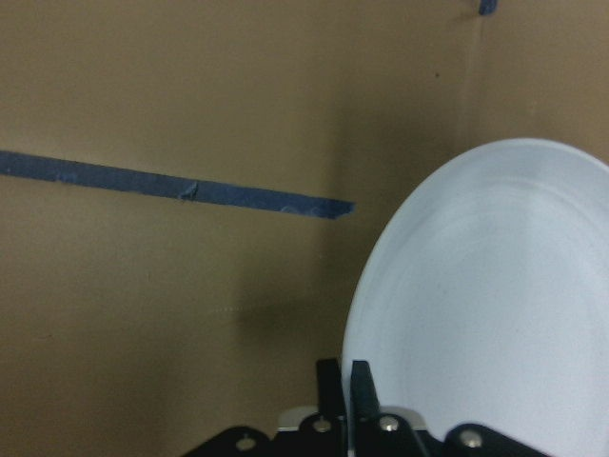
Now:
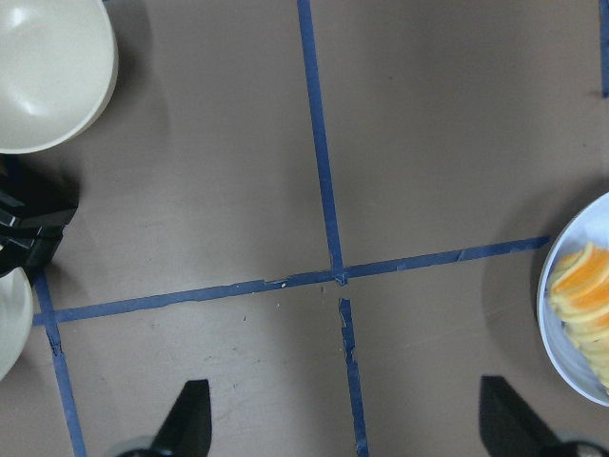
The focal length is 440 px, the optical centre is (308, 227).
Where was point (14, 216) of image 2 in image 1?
out of view
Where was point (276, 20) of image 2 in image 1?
out of view
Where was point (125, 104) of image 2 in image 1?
out of view
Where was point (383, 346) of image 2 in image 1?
out of view
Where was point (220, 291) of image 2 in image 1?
out of view
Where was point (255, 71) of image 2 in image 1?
out of view
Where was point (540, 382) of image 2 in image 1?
out of view
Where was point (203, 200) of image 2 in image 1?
out of view
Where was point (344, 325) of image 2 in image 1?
out of view
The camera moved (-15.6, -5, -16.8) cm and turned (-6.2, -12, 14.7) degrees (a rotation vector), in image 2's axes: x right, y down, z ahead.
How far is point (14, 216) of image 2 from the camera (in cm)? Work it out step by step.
Same point in image 1: out of view, so can't triangulate
Depth ≈ 28.1 cm
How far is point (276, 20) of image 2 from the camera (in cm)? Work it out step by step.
Same point in image 1: out of view, so can't triangulate
Depth ≈ 33.5 cm
